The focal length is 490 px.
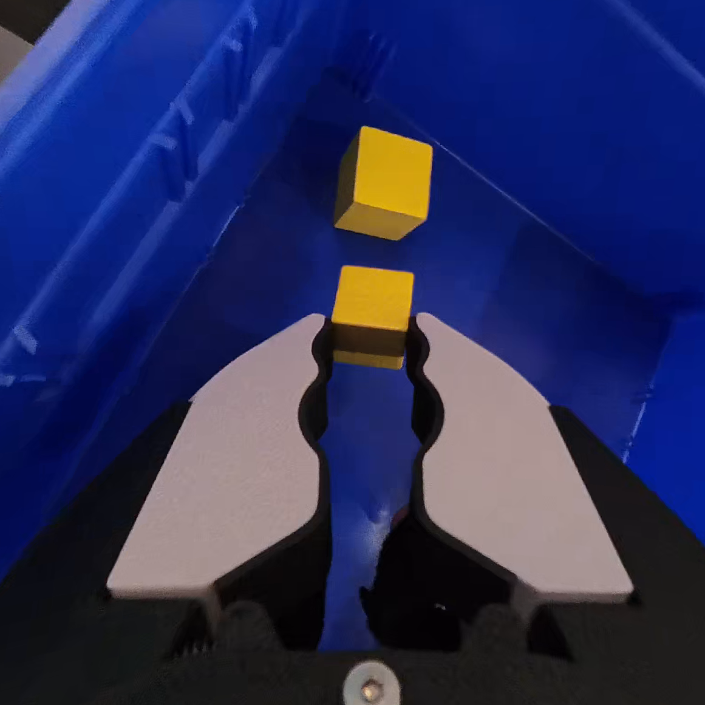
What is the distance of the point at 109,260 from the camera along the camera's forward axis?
9.3 centimetres

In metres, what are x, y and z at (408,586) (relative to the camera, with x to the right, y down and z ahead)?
(0.020, 0.080, 0.167)

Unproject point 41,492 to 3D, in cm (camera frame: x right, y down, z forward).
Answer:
(-7.9, 3.6, 12.9)

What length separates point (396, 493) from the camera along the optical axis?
0.571ft

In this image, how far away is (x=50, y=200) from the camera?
67 mm

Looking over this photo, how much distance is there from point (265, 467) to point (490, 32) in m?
0.137

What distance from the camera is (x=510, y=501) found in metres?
0.074

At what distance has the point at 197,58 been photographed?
0.276 ft

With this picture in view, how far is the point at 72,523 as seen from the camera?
0.072 meters

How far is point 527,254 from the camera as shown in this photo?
0.645ft

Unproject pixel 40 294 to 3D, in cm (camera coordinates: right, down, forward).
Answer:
(-4.7, -0.9, 7.7)

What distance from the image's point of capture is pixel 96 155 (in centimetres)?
7.2

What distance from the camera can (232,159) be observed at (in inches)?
5.12
